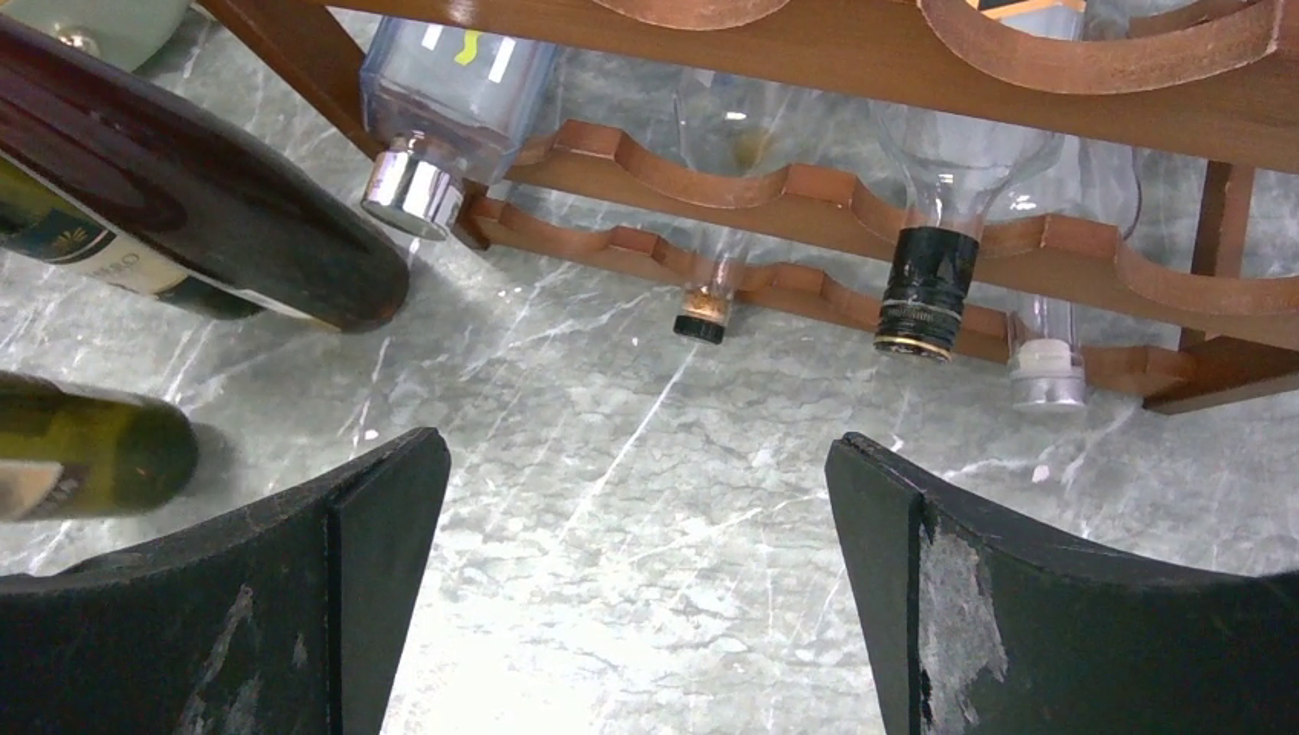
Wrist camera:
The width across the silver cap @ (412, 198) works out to 0.03 m.
